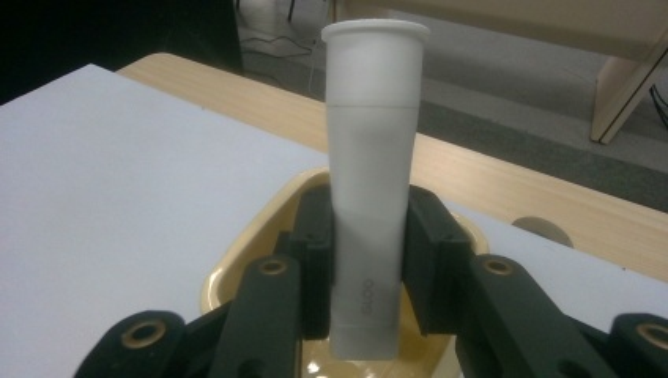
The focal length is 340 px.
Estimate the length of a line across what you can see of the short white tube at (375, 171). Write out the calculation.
Actual span ≈ 8.3 cm
Endpoints: (375, 21), (375, 358)
Span in pixels = 358 − 21 = 337 px
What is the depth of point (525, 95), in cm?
161.5
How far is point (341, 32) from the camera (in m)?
0.07
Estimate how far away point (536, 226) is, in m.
0.29
